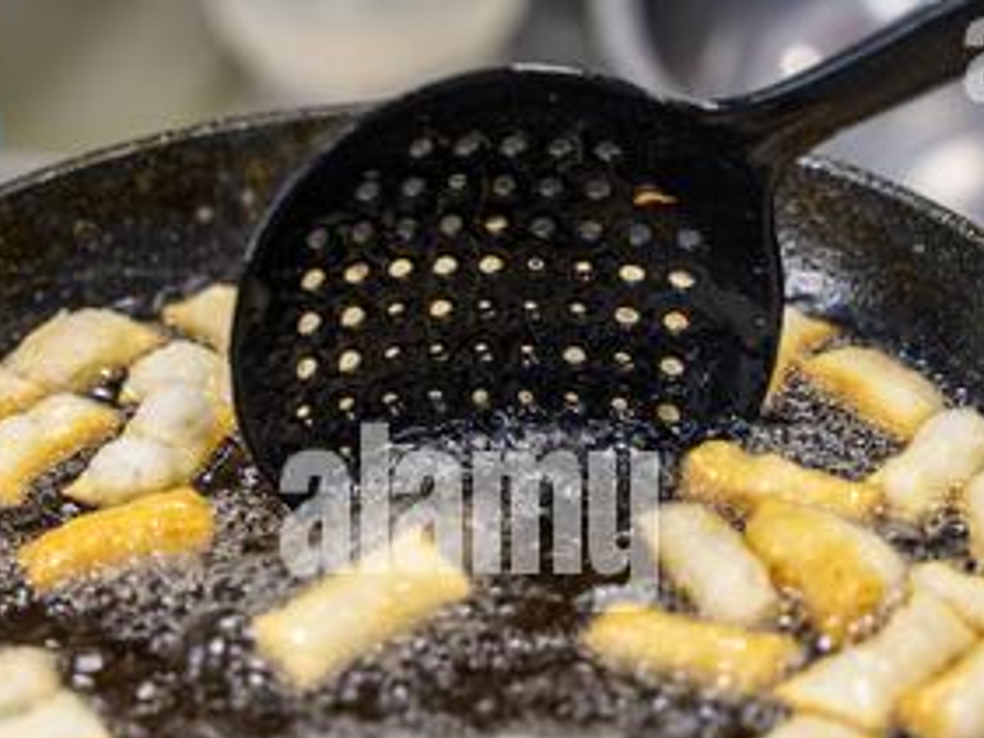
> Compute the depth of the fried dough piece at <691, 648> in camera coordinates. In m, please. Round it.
Somewhere near 0.64m.
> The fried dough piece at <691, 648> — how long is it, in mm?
About 38mm.
